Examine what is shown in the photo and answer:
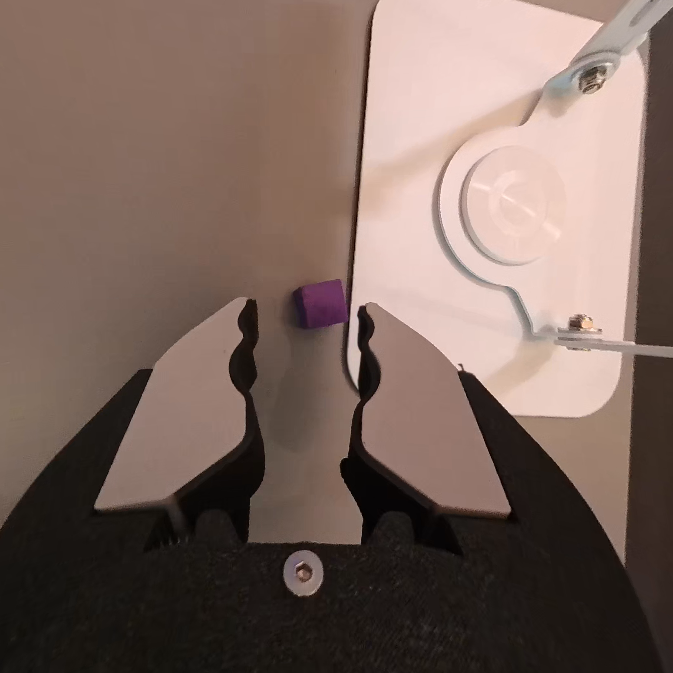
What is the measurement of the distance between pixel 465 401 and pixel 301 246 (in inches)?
4.70

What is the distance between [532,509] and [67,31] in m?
0.242

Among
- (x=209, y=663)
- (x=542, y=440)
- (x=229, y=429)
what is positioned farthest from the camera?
(x=542, y=440)

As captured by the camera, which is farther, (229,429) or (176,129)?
(176,129)

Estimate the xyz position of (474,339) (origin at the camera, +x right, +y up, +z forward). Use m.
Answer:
(0.074, -0.001, 0.199)

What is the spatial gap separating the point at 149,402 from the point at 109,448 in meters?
0.013

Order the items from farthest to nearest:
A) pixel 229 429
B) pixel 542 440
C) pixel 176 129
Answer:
pixel 542 440
pixel 176 129
pixel 229 429

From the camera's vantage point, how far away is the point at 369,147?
0.180 metres

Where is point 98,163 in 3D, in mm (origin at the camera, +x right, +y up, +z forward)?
(-110, 80, 151)

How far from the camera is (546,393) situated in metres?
0.212

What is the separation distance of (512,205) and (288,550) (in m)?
0.200

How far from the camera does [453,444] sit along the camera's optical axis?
0.249ft

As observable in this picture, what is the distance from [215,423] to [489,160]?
19.0 centimetres

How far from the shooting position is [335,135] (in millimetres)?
179

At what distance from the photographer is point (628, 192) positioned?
0.723ft

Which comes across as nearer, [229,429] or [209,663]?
[209,663]

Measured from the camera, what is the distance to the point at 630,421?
0.762 ft

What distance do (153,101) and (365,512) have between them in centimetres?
19.2

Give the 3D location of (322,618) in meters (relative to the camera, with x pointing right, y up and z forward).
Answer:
(-0.002, -0.036, 0.046)

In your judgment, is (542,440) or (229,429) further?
(542,440)

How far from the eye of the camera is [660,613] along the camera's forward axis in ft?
0.796

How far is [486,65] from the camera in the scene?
0.195m

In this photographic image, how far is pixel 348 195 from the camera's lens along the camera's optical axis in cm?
18.2
